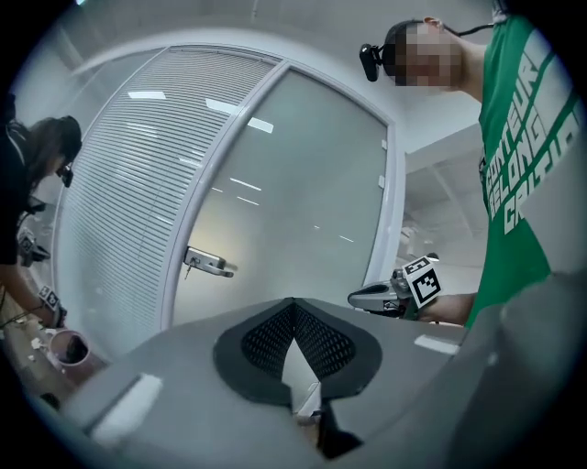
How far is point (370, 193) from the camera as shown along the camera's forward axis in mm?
683

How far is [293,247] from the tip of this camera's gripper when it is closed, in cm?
46.3

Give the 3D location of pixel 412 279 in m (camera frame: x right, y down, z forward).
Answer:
(0.221, 0.093, 0.207)

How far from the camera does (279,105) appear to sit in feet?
1.841

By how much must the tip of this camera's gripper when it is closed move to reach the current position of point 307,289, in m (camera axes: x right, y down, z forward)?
(0.050, 0.210, 0.476)

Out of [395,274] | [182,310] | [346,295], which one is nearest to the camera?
[395,274]

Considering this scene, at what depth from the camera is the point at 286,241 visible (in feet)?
1.857

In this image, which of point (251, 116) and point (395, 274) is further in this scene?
point (251, 116)

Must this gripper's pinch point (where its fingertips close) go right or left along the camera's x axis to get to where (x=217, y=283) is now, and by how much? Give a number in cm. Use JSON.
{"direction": "left", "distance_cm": 31.1}

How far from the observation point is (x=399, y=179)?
2.317 ft

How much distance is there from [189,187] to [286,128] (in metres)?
0.502

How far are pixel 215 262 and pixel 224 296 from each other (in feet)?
0.472

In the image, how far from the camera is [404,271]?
238 millimetres

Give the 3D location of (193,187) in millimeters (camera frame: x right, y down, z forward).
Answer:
(-383, -166, 448)

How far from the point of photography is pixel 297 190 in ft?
1.910

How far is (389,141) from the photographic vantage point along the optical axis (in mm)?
740

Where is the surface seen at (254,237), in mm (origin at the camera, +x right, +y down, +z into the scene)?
(-158, 27, 533)

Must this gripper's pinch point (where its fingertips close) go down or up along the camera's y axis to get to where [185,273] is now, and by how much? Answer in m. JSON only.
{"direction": "down", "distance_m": 0.115}

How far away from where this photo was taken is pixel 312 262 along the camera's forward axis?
593 mm

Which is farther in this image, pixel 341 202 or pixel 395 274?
pixel 341 202

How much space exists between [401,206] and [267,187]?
748 mm

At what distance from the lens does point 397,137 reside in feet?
2.445

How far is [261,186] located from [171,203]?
36.4 centimetres

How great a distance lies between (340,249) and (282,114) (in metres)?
0.721

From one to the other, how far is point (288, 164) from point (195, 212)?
16.97 inches

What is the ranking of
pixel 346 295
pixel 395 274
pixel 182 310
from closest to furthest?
1. pixel 395 274
2. pixel 182 310
3. pixel 346 295
